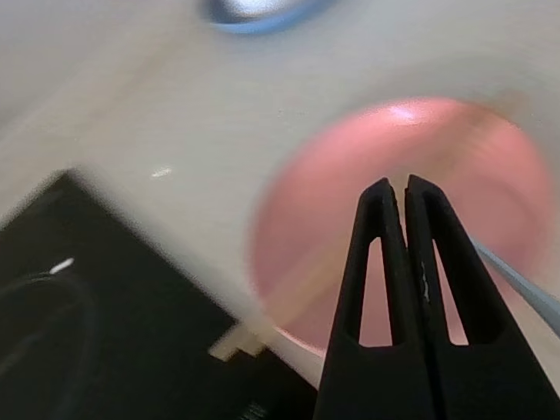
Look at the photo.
[request] What's the camera depth reading for the black hob seen at (20, 336)?
(A) 79.3cm (B) 45.1cm (C) 139.4cm
[reply] B
[request] In the actual world, the salmon-pink plate seen at (342, 189) is how far from the tan chopstick seen at (304, 275)?
(A) 7.3cm (B) 19.7cm (C) 12.0cm
[reply] A
[request] camera to the fork seen at (542, 297) distance pls
(A) 14.0cm (B) 84.9cm (C) 25.6cm (D) 46.6cm
[reply] C
